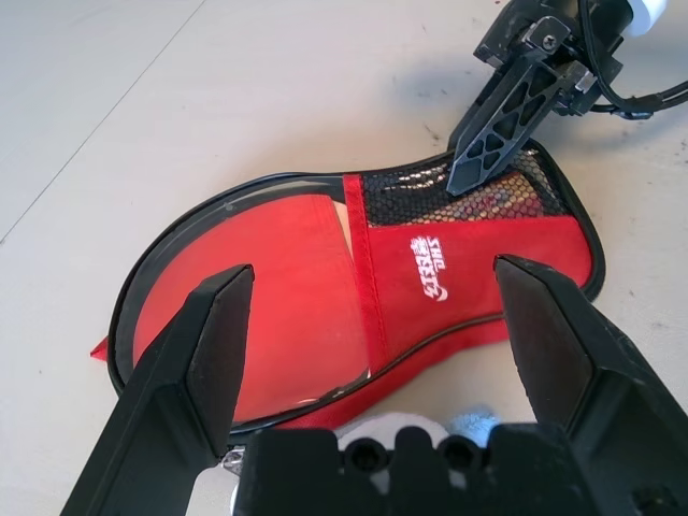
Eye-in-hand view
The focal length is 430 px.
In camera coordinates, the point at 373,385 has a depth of 9 inches.
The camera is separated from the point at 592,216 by 10 inches.
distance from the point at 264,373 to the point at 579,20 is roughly 10 inches
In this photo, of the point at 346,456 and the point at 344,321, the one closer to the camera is the point at 346,456.
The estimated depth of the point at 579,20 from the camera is 9 inches.
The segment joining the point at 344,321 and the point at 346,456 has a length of 7 inches.
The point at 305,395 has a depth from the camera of 9 inches.
